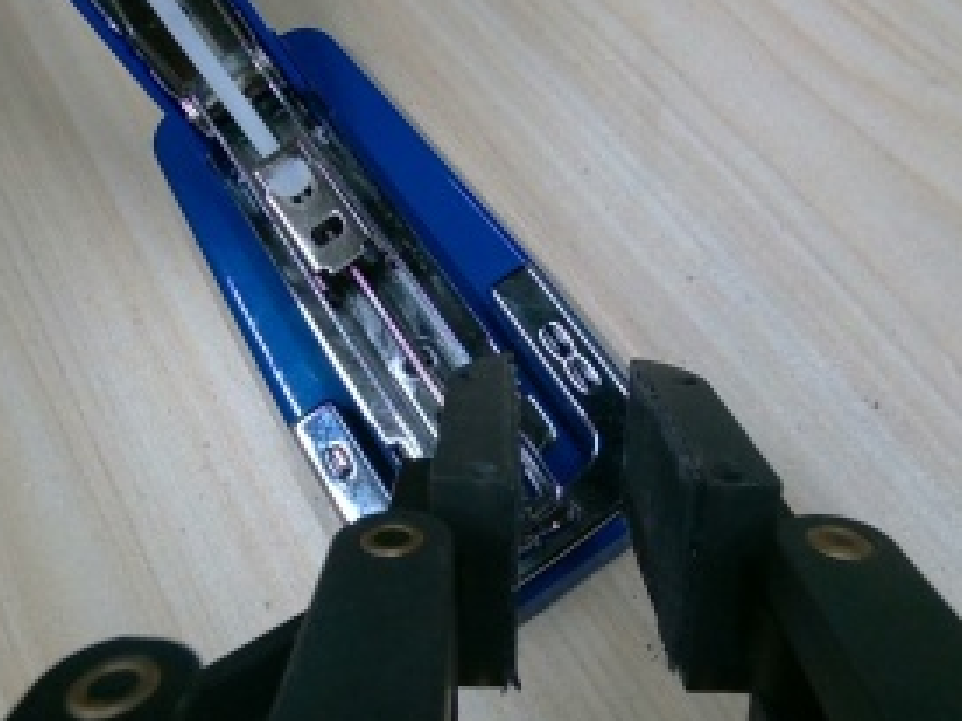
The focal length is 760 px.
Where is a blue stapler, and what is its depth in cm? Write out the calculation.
Position in the image: (379, 285)
Endpoints: (240, 328), (442, 166)
Size in pixels = sqrt((442 - 240)^2 + (328 - 166)^2) = 259 px
Real size ≈ 5.2 cm
Depth = focal length * real size / size in pixels = 760 * 5.2 / 259 = 15.3 cm
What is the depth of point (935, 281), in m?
0.147
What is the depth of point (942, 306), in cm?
14.6
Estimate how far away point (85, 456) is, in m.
0.159
